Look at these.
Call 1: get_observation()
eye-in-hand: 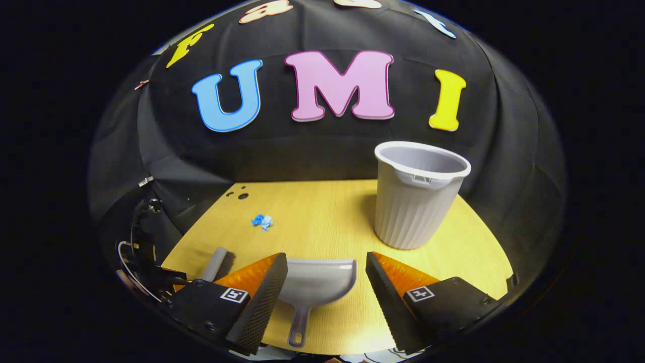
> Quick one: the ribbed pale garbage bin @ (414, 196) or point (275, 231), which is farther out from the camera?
Point (275, 231), it's more distant.
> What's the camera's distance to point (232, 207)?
Somewhere near 546 millimetres.
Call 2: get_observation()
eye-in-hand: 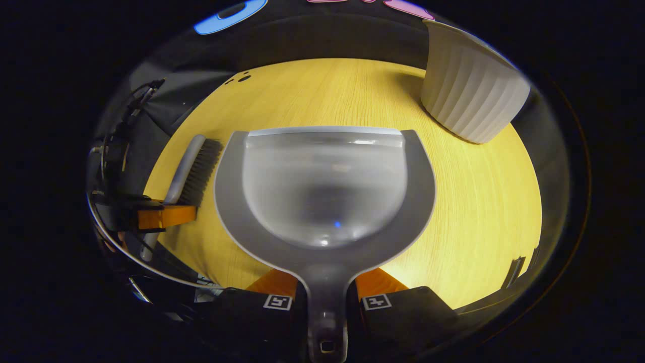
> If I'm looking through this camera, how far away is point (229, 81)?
Its depth is about 442 millimetres.
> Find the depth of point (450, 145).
191 millimetres.
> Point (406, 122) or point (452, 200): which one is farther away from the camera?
Point (406, 122) is further.
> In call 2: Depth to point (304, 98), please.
272 millimetres, roughly.
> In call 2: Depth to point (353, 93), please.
264 millimetres, roughly.
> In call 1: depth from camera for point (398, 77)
367 millimetres, roughly.
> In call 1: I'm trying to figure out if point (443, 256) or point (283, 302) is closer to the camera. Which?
Looks like point (283, 302).
